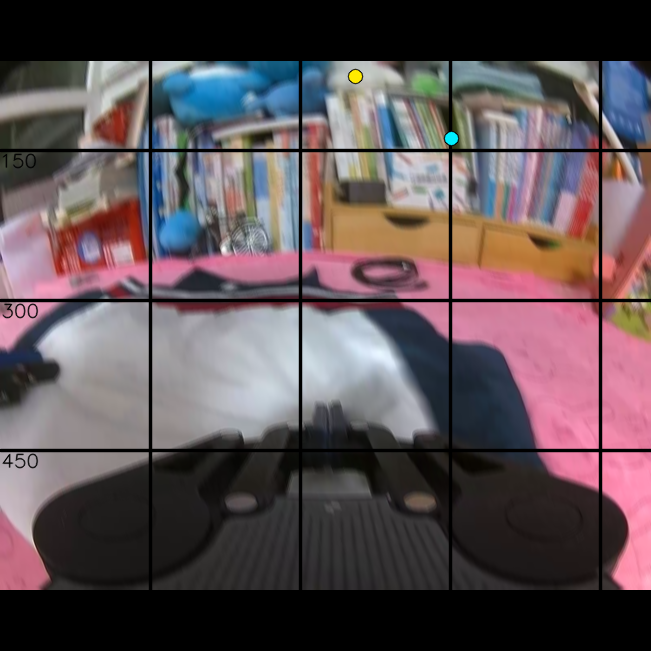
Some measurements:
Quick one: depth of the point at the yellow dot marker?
Around 16 inches.
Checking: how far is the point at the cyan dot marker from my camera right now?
Looks like 17 inches.
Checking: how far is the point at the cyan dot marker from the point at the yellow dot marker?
That's roughly 8 inches.
